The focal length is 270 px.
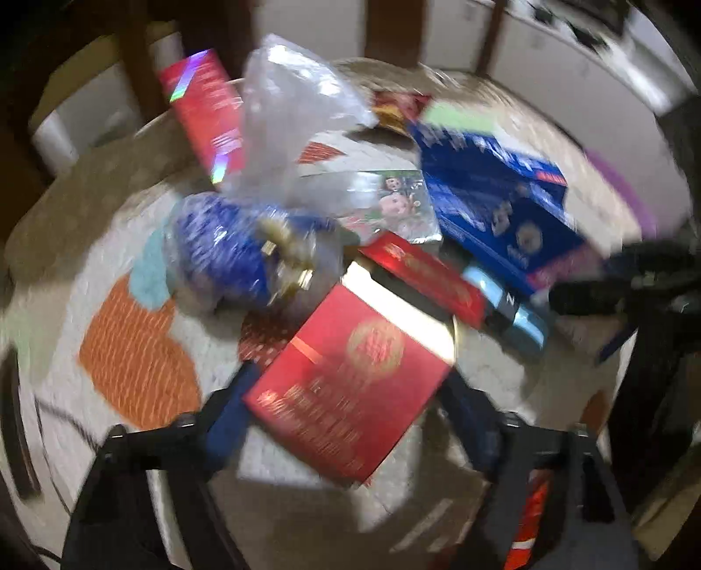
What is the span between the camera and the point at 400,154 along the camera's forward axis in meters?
0.211

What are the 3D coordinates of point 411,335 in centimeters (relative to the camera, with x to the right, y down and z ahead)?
(2.5, 1.7, 10.5)

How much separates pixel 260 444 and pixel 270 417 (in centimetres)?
3.8

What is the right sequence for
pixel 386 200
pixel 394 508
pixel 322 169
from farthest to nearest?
pixel 322 169, pixel 386 200, pixel 394 508

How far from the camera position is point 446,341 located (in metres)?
0.104

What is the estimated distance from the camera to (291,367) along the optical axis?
9.7 centimetres

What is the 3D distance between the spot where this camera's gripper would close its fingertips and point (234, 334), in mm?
62

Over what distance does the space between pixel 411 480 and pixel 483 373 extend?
69mm

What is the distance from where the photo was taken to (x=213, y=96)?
133 millimetres

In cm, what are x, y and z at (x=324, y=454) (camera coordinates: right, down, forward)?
(-0.8, 5.7, 8.3)

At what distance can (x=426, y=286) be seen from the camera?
11.5 cm

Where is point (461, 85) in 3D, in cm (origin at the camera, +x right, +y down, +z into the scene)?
(18.1, -33.1, 31.0)

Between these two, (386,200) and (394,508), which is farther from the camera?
(386,200)

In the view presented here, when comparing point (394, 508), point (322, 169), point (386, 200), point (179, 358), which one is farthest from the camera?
point (322, 169)

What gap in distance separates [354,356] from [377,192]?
0.332ft

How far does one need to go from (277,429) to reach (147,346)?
10.5 cm

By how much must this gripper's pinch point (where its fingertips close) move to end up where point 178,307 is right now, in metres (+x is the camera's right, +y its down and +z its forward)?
(-0.101, -0.026, 0.008)

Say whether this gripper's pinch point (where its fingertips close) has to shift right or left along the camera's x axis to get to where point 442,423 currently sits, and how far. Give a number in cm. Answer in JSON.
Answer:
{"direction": "right", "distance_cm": 4.7}

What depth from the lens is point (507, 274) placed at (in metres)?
0.137

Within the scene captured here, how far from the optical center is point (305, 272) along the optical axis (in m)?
0.110

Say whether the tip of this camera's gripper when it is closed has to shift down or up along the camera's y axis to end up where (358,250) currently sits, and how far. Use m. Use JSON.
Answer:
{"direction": "up", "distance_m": 0.054}

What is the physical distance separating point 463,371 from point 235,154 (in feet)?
0.602

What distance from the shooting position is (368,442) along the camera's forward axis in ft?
0.282

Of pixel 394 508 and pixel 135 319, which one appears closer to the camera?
pixel 394 508

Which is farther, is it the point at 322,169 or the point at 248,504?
the point at 322,169

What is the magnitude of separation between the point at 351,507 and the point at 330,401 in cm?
6.3

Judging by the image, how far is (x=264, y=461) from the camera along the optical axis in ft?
0.351
